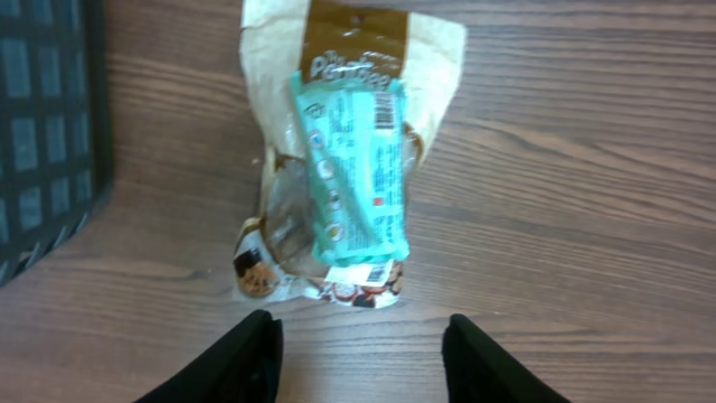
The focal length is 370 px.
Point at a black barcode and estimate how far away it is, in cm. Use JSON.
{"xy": [384, 99], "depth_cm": 23.1}
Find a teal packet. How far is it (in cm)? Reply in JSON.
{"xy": [351, 115], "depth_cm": 22.5}
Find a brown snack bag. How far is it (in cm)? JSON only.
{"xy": [331, 40], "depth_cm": 23.7}
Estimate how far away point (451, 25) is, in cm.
25.5
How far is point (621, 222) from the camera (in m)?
0.302
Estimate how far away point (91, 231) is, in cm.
29.5
